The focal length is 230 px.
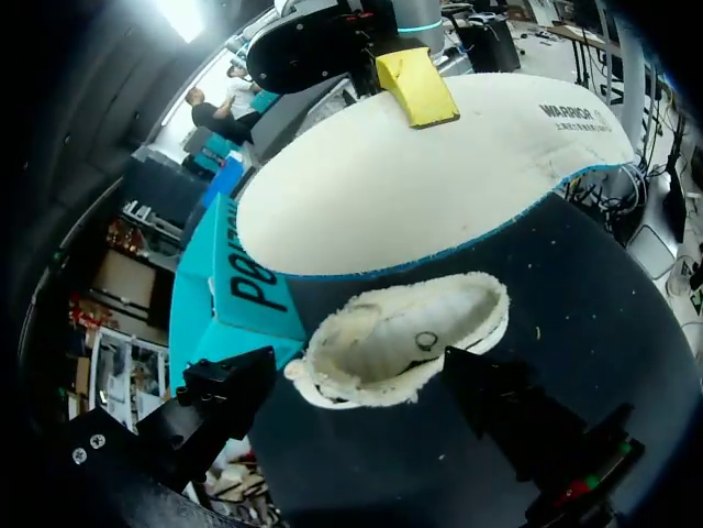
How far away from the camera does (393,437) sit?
0.720ft

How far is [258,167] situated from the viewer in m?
1.08

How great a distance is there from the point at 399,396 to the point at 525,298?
0.16 m

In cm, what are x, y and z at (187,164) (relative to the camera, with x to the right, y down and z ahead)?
(-128.4, -79.8, 124.2)

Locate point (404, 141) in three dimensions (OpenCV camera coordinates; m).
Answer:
(0.018, -0.050, 0.078)

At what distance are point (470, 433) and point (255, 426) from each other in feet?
1.29

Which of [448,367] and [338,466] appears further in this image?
[338,466]

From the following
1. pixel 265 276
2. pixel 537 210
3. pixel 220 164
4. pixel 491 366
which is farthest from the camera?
pixel 220 164

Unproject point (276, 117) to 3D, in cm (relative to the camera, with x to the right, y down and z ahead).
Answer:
(-54.1, -100.5, 120.1)

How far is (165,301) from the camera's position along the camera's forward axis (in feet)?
7.97

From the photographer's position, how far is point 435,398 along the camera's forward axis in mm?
214

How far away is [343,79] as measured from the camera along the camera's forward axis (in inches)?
34.09

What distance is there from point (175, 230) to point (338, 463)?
12.152 feet

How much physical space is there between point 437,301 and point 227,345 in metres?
0.27

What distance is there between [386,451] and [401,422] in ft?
0.15

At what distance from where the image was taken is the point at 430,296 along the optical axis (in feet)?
0.71

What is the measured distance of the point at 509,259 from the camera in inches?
8.64

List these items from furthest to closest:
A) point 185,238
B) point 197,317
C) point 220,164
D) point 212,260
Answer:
point 220,164
point 185,238
point 212,260
point 197,317

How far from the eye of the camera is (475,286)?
0.19 m

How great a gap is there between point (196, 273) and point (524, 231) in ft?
2.50

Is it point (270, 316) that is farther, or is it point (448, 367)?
point (270, 316)

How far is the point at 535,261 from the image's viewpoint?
19.9cm

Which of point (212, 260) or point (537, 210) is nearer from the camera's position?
point (537, 210)
